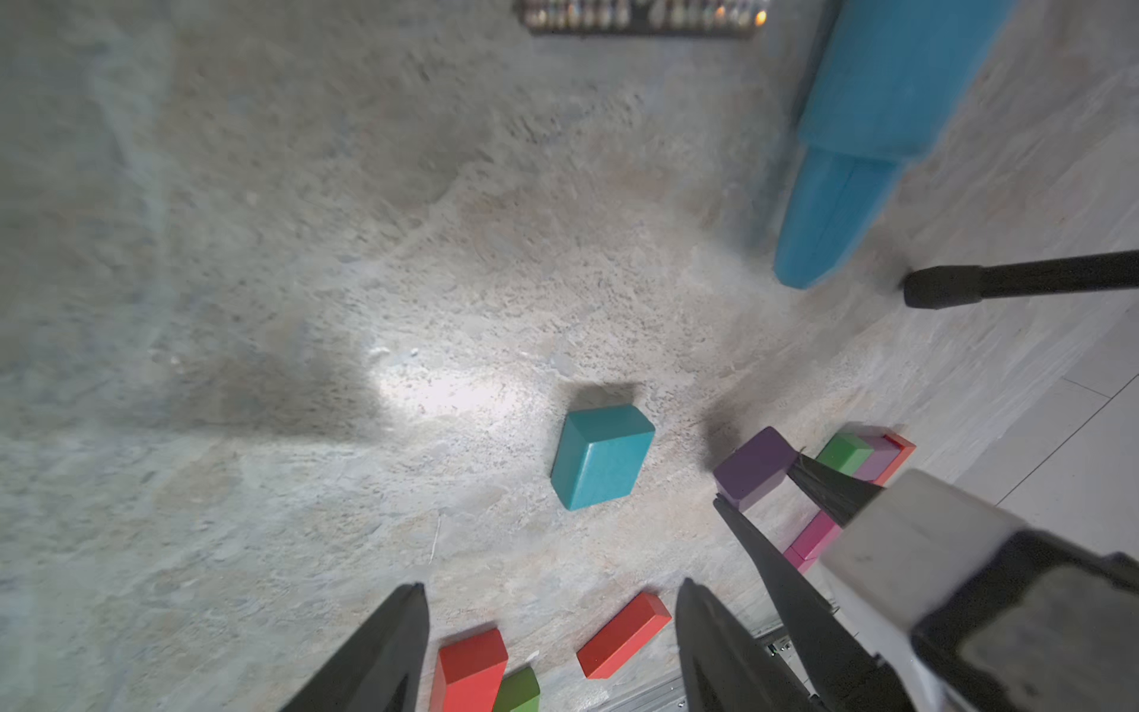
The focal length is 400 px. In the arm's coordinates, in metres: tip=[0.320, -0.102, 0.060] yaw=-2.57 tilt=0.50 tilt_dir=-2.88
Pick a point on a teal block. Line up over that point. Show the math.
Teal block: pixel (600, 455)
Going straight down, the gripper lands at: (487, 460)
Offset right in the image: about 0.033 m
Offset up in the image: about 0.000 m
Image right, in the arm's axes = (cos(yaw), sin(yaw)) = (cos(-2.57), sin(-2.57)) = (-0.841, -0.541)
Image up, in the arm's axes = (-sin(yaw), cos(yaw)) = (0.541, -0.841)
Move = offset right * image right + offset up * image up = 0.033 * (-0.841, -0.541) + 0.000 * (0.541, -0.841) = (-0.028, -0.018) m
Target = tip + move = (0.320, -0.102) + (-0.028, -0.018) = (0.292, -0.120) m
Distance to move = sqrt((-0.028)^2 + (-0.018)^2) = 0.033 m
Lined up to begin with (within 0.02 m)? 0.033 >= 0.02, so no
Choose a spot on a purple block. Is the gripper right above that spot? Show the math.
Purple block: pixel (756, 465)
Going straight down, the gripper lands at: (487, 460)
Offset right in the image: about 0.117 m
Offset up in the image: about -0.041 m
Image right, in the arm's axes = (cos(yaw), sin(yaw)) = (cos(-2.57), sin(-2.57)) = (-0.841, -0.541)
Image up, in the arm's axes = (-sin(yaw), cos(yaw)) = (0.541, -0.841)
Move = offset right * image right + offset up * image up = 0.117 * (-0.841, -0.541) + (-0.041) * (0.541, -0.841) = (-0.121, -0.029) m
Target = tip + move = (0.320, -0.102) + (-0.121, -0.029) = (0.199, -0.131) m
Distance to move = sqrt((-0.121)^2 + (-0.029)^2) = 0.124 m
Lined up (within 0.02 m)? 0.124 >= 0.02, so no
